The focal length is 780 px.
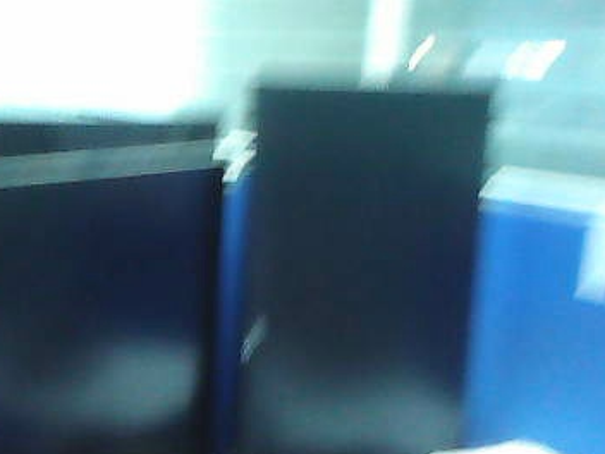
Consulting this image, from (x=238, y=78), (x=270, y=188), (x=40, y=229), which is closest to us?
(x=40, y=229)

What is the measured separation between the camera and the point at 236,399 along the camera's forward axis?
2.750 ft

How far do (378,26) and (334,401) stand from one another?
0.578m

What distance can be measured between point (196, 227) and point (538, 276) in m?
0.471

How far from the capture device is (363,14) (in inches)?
46.80

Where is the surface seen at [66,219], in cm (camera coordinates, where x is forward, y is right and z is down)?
(60.7, -18.8, -0.6)

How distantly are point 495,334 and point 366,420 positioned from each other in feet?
0.781

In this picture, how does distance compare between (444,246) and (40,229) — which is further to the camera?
(444,246)

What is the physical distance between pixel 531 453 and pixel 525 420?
0.136ft

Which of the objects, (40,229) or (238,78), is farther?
(238,78)

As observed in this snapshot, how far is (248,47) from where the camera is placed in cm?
135.0

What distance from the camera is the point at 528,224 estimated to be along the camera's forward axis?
101.0 centimetres

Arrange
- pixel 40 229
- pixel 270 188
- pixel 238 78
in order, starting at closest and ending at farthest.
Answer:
pixel 40 229, pixel 270 188, pixel 238 78

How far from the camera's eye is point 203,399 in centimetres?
81.6

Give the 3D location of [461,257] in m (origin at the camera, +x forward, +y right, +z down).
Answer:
(0.954, 0.189, 0.036)

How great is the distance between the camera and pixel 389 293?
90.0cm

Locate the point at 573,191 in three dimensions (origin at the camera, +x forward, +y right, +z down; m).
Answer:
(0.988, 0.329, -0.043)

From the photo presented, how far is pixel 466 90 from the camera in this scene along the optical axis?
904mm

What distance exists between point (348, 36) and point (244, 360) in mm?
597

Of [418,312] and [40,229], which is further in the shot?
[418,312]

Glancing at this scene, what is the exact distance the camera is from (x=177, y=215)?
2.396ft

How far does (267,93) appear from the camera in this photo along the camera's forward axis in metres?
0.768

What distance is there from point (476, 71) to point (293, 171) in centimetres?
39.3
